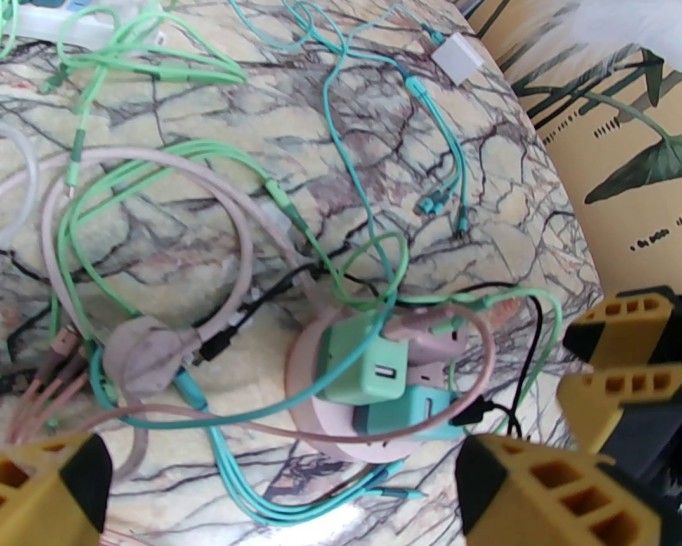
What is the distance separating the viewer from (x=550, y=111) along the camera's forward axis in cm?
62.1

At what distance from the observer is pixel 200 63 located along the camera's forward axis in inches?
11.03

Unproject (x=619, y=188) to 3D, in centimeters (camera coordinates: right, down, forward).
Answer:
(46.0, -12.7, 55.6)

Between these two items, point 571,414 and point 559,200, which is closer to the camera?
point 571,414

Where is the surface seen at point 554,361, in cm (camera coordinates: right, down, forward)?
(23.7, 9.8, 41.2)

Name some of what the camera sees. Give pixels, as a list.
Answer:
- round pink socket [304,414]

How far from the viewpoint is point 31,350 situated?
166mm

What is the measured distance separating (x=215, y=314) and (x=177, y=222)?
0.191ft

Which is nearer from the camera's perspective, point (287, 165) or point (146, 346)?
point (146, 346)

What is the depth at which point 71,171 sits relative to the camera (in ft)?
0.614

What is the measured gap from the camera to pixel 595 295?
0.534m

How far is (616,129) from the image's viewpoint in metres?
0.536

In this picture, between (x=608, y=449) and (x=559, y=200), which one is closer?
(x=608, y=449)

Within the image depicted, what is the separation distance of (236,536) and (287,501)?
1.44 inches

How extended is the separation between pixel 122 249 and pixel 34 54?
0.548 feet

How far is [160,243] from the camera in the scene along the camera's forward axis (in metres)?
0.224

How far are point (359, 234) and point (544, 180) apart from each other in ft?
1.236

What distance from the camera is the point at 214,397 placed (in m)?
0.214
